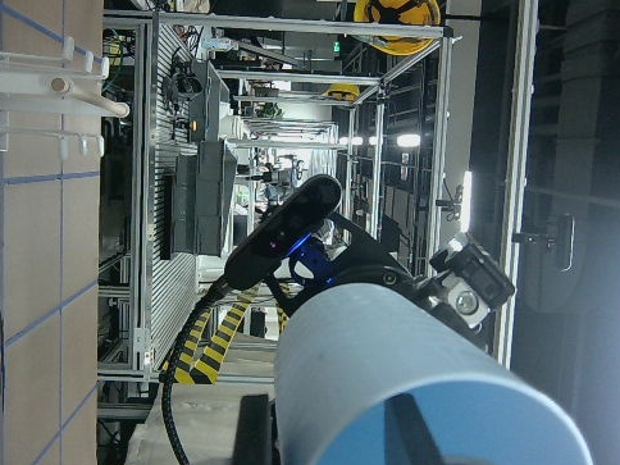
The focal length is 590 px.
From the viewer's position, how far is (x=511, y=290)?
25.0cm

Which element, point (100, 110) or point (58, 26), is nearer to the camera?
point (100, 110)

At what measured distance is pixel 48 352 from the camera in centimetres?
102.8

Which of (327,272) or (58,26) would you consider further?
(58,26)

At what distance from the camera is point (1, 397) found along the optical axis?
2.793ft

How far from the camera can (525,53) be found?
1.26 meters

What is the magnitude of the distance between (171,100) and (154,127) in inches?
7.04

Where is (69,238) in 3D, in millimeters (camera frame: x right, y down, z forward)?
(-453, 12, 1103)

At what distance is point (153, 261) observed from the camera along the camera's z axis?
1.92 metres

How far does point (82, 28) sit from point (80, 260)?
1.481 ft

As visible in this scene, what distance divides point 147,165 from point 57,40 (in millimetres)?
868

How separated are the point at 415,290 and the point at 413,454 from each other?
0.14 metres

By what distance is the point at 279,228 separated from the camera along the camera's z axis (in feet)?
1.14

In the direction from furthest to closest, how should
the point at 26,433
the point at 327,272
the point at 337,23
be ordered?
1. the point at 337,23
2. the point at 26,433
3. the point at 327,272

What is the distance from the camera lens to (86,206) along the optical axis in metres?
1.20

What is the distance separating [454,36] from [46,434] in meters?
1.54

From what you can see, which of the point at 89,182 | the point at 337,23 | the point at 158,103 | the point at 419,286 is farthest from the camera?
the point at 158,103

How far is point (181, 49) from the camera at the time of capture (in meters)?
2.17

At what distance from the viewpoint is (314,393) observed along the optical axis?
0.502 ft

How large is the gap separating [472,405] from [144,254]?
179.4 cm

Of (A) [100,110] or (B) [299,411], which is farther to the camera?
(A) [100,110]

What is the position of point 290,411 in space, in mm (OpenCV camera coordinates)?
(-5, 47, 158)

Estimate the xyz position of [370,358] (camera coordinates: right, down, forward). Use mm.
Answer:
(16, 32, 155)
